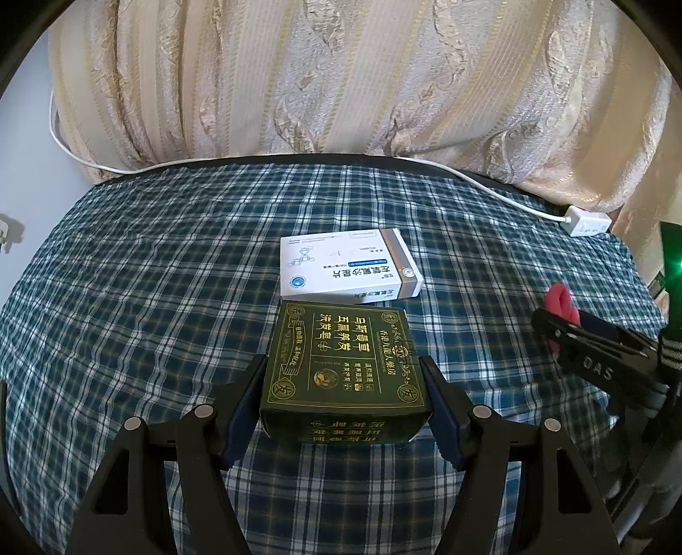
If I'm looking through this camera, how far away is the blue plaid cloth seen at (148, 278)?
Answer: 19.8 cm.
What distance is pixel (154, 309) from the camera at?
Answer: 17.7 cm.
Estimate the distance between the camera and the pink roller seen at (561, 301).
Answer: 17.6 cm.
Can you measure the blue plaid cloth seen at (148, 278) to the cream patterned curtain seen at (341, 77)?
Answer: 34.1 cm.
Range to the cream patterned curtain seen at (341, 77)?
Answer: 27.4 cm.
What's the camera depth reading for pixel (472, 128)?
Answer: 28.8 cm.
